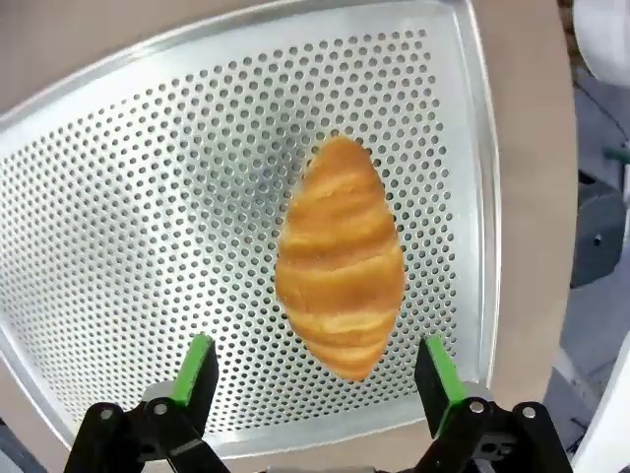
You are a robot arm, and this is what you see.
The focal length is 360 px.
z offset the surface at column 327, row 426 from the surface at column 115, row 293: 6 centimeters
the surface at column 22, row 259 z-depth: 20 centimeters
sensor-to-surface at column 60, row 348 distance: 22 centimeters
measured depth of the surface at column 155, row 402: 9 centimeters
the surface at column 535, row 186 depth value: 21 centimeters
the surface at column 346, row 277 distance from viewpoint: 17 centimeters
